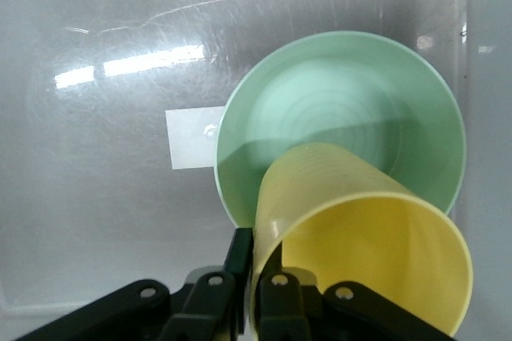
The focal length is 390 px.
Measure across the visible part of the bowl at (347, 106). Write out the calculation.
Physical span ≈ 12.1 cm
Opposite edges: (217, 134), (461, 117)
Span in pixels = √((461 − 217)² + (134 − 117)²) = 245 px
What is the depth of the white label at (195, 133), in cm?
23.8
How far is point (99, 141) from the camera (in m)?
0.230
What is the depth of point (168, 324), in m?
0.090
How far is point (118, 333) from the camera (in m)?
0.099
